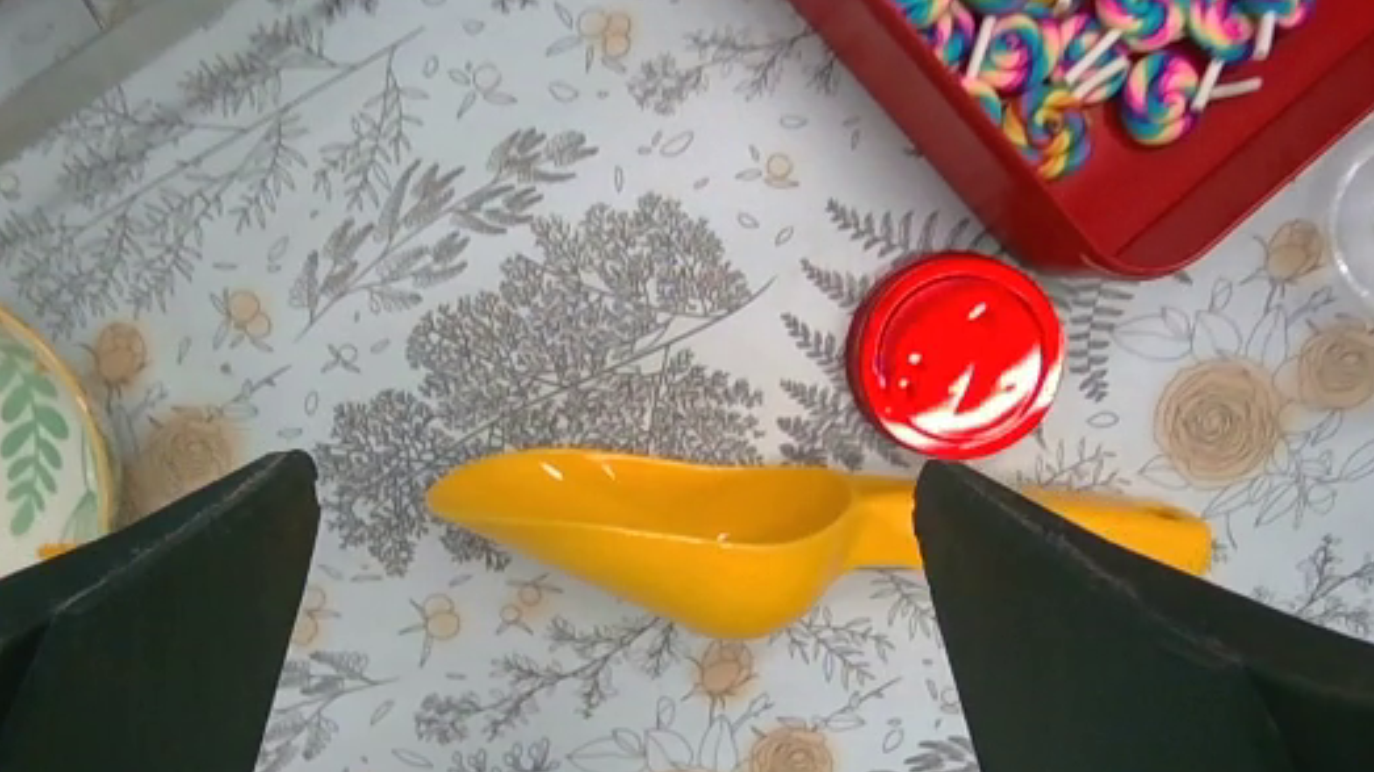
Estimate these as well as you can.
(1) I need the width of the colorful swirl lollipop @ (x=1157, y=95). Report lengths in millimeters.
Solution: About 21 mm, judging by the image.
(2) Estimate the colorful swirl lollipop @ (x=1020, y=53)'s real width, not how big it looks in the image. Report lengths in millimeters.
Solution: I'd say 19 mm.
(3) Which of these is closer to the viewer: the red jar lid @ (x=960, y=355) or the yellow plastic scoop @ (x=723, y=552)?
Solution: The yellow plastic scoop is in front.
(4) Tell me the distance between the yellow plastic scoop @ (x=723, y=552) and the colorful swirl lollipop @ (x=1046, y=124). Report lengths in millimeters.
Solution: approx 160 mm
